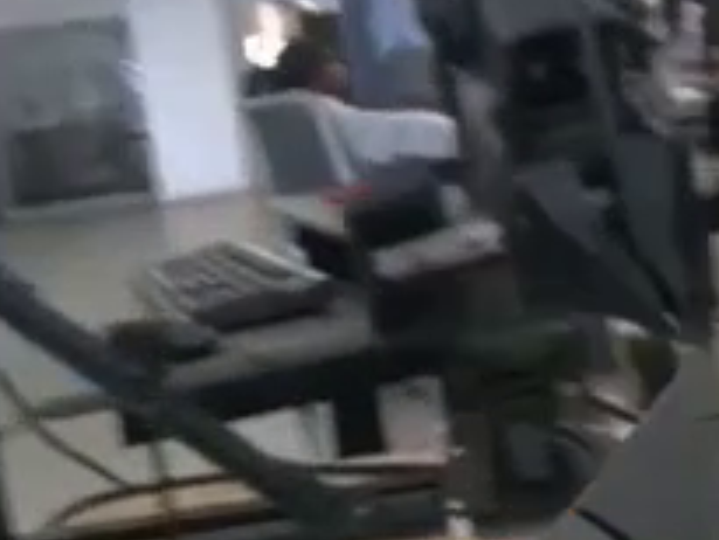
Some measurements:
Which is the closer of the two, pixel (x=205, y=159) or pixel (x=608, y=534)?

Measured from the camera, the closer of pixel (x=205, y=159) and pixel (x=608, y=534) is pixel (x=608, y=534).

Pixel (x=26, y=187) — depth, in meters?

By my estimate, pixel (x=26, y=187) is 5.19m from the camera.

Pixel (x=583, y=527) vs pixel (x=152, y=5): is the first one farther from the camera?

no

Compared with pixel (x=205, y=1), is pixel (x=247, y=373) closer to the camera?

yes

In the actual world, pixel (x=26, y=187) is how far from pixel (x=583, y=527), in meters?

The straight-line distance between pixel (x=26, y=187) and pixel (x=583, y=527) is 5.31m.

